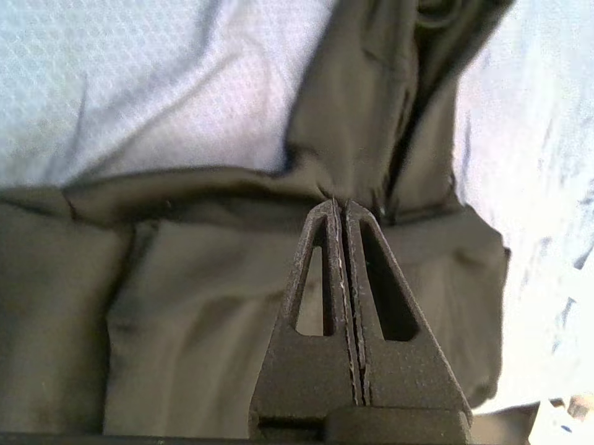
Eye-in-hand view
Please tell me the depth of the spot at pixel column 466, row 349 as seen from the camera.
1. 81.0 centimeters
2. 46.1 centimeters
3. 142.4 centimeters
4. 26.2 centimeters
2
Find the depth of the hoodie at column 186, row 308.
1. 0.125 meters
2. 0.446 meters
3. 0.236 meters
3
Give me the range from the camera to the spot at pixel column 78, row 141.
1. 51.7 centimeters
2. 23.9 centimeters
2
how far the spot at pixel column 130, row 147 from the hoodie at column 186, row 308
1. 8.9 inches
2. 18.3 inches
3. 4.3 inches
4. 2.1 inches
3
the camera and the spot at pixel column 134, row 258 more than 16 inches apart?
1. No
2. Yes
1
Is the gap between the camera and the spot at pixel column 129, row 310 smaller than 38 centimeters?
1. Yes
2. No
1
